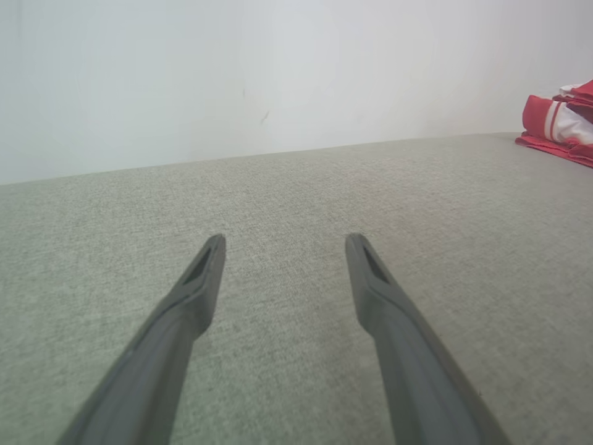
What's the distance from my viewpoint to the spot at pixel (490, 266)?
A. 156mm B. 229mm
A
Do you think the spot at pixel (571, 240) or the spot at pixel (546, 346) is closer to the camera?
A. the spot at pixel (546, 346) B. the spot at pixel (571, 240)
A
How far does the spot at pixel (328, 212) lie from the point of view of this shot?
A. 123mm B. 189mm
B
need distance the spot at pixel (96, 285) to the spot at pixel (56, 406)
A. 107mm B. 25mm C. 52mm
C
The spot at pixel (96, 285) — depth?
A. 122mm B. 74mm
A
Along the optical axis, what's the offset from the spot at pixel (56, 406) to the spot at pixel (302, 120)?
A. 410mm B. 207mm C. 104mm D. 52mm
A
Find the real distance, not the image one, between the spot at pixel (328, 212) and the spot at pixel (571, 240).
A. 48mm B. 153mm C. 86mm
B
